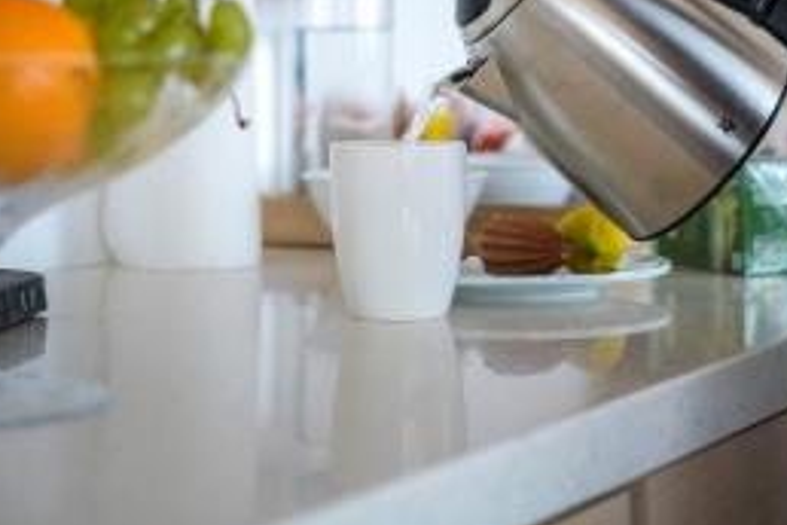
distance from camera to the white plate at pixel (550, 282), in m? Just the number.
1.757
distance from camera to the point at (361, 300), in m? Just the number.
1.681
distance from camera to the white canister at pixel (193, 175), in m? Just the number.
1.905
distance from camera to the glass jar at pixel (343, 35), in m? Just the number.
2.155
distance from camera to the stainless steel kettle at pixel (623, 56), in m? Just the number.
1.576
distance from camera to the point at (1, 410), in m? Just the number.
1.366
